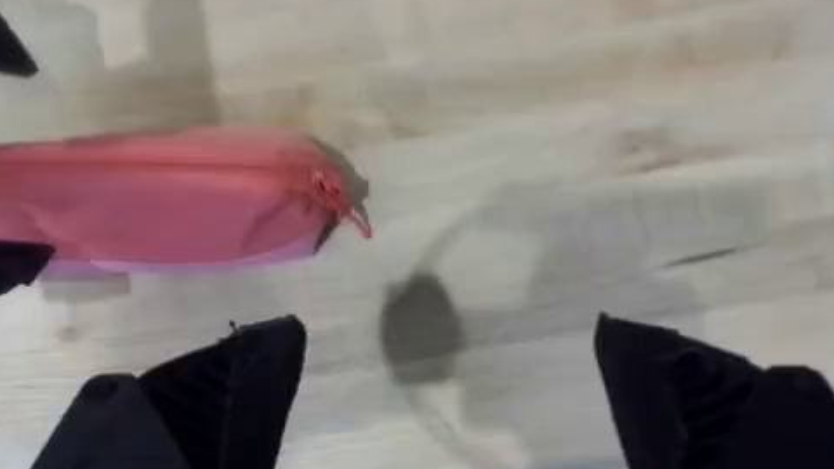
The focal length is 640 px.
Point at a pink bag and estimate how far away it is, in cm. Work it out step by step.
Location: (200, 197)
Endpoints: (124, 136), (133, 269)
Span in the image = √((133 - 124)² + (269 - 136)²) = 133 px
Actual span ≈ 7.5 cm
Depth = focal length × actual span / span in the image = 640 × 7.5 / 133 = 36.1 cm
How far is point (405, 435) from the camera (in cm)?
40.4
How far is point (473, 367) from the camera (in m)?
0.402
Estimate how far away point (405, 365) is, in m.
0.403
